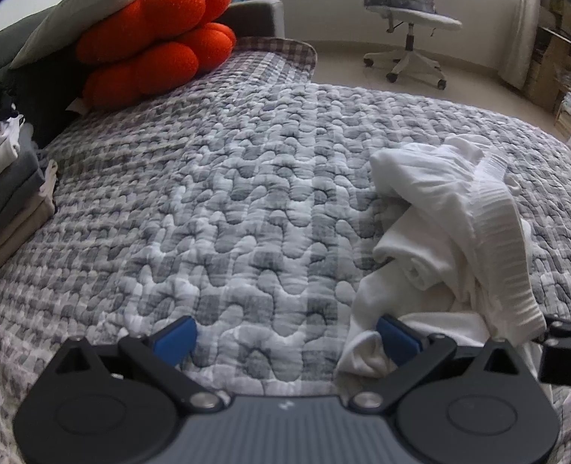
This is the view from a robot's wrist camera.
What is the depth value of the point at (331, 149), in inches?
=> I'd estimate 10.1in.
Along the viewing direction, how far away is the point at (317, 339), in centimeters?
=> The depth is 14.4cm.
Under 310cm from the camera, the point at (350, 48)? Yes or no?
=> Yes
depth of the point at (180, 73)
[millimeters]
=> That's 450mm.
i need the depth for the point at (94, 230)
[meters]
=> I'd say 0.254m.
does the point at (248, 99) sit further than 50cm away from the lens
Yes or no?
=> No
